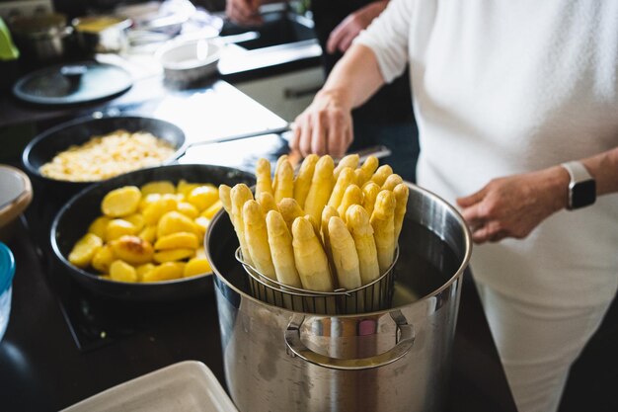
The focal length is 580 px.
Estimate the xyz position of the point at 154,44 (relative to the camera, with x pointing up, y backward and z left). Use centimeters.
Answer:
(60, -217, 58)

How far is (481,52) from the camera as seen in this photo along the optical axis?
1027 mm

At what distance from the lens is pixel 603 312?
3.73 ft

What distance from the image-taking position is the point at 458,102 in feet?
3.62

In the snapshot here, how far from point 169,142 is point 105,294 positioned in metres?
0.63

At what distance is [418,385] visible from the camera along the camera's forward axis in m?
0.61

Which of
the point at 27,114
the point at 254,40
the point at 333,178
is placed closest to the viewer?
the point at 333,178

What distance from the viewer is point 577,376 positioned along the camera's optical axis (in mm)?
1764

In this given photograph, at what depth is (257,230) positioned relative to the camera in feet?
1.89

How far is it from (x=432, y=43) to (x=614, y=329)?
128 centimetres

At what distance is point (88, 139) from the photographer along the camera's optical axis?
4.73 ft

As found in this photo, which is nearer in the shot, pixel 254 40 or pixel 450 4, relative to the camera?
pixel 450 4

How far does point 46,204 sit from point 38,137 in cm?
25

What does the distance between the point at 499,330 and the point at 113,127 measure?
3.39 feet

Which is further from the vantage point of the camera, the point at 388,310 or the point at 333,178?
the point at 333,178

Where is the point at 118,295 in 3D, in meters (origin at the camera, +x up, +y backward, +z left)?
(-0.13, -0.83, 0.27)

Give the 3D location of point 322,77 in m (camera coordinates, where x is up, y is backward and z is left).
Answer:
(0.49, -2.19, -0.05)

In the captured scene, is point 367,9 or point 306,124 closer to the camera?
point 306,124

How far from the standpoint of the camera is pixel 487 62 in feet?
3.36

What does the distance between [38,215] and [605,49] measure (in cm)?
105

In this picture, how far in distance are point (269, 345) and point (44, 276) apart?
1.81 feet

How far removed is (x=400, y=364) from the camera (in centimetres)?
58

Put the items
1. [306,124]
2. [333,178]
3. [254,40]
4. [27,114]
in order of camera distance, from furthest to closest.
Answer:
[254,40], [27,114], [306,124], [333,178]
